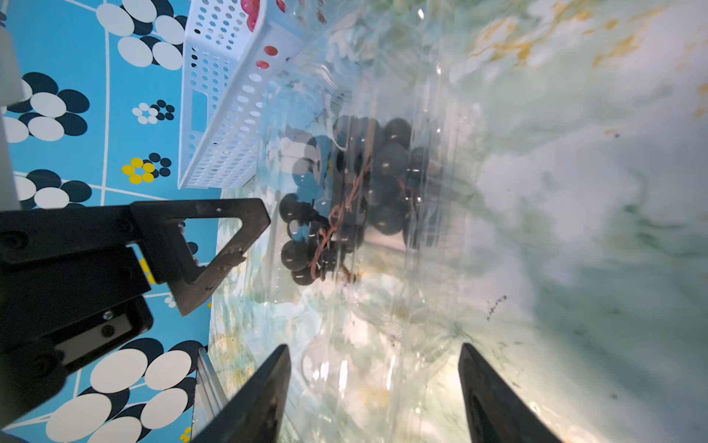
1. How much do the fingers need to go left or right to get in line with the basket at (221, 126)?
1: right by 13.9 cm
2: left by 13.9 cm
2
2. What's the along-axis gap between the gripper tips and the basket at (221, 126)?
1: 33.1 cm
2: 17.8 cm
2
